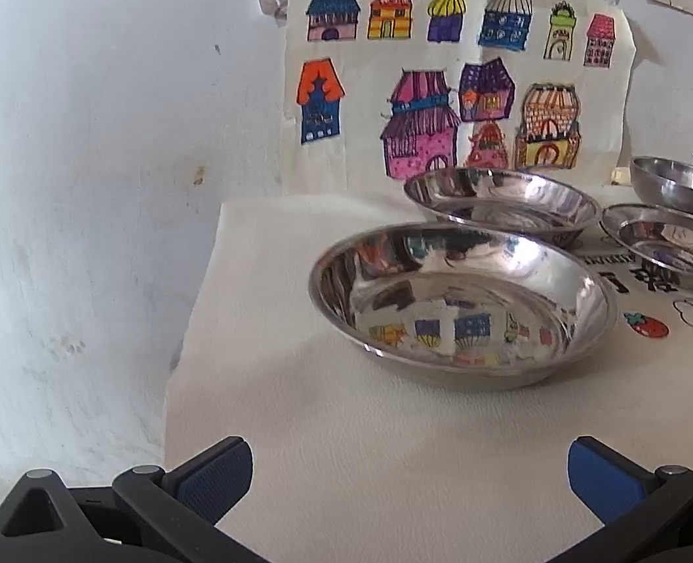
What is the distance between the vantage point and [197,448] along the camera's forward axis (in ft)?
0.661

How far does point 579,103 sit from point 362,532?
1.604ft

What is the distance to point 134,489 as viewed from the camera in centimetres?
8.3

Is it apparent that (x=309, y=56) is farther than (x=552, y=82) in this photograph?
No

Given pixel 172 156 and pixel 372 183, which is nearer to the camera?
pixel 172 156

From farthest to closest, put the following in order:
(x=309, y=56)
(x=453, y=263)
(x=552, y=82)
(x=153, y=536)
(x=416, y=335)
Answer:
(x=552, y=82) → (x=309, y=56) → (x=453, y=263) → (x=416, y=335) → (x=153, y=536)

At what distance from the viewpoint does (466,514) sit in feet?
0.543

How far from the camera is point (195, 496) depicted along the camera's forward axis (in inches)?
3.92

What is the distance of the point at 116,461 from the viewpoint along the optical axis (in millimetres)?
607

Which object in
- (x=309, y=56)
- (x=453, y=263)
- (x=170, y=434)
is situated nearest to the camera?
(x=170, y=434)

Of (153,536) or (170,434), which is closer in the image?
(153,536)

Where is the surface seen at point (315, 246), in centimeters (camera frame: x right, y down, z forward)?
(-2.4, -2.7, 37.6)

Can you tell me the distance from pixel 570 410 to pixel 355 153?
335 millimetres

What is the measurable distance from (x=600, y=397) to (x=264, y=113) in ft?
1.219

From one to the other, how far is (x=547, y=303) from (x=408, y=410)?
111mm

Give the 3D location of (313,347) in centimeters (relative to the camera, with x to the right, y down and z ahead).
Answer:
(-1.8, 3.5, 26.2)

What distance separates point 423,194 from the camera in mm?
407

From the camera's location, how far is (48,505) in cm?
7.8

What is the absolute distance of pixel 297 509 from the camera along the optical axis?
6.77 inches

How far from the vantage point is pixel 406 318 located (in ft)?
0.875

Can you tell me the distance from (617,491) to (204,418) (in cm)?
18.1

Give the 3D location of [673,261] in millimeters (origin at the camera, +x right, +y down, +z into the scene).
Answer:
(268, -22, 342)
